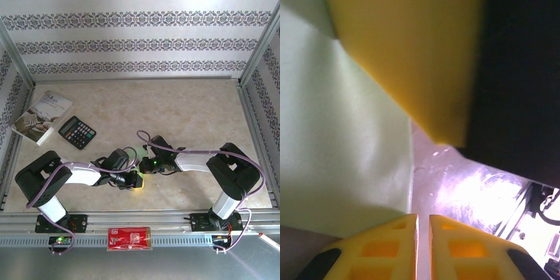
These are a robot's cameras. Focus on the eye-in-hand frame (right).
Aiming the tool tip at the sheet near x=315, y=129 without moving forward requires 3 cm to the left and 5 cm up.
